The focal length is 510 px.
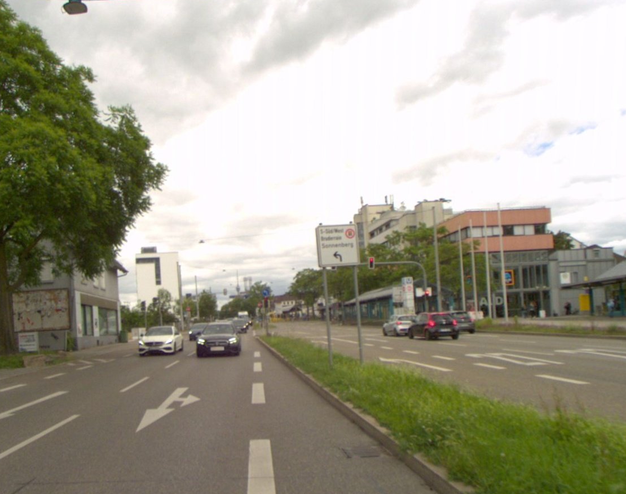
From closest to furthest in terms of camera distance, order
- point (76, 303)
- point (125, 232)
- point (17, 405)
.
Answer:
point (17, 405) < point (125, 232) < point (76, 303)

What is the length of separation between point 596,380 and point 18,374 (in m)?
17.0

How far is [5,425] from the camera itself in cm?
763

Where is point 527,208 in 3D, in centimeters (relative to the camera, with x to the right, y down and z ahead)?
(3020, -481, 8353)

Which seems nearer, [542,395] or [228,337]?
[542,395]

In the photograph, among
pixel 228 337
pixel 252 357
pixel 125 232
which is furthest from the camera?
pixel 125 232

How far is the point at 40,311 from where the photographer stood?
29639 mm

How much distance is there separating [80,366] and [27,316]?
539 inches

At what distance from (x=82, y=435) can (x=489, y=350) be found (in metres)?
14.3

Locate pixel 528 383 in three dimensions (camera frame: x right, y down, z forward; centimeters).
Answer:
(402, 269, 1043)

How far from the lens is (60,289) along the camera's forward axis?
30.0 meters

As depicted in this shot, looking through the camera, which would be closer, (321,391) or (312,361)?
(321,391)

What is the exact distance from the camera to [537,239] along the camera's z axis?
83101 millimetres

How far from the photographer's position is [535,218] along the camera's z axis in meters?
83.6

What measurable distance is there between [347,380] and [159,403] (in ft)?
12.9

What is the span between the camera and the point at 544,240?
273 feet

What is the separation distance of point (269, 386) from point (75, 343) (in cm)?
2332

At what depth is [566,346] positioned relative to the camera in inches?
742

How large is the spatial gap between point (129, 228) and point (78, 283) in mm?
10825

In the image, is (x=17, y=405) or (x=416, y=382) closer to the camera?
(x=416, y=382)

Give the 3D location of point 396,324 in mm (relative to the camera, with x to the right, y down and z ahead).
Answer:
(5058, 5205, 34444)

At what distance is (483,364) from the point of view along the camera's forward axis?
549 inches

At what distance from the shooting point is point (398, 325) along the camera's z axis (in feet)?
111
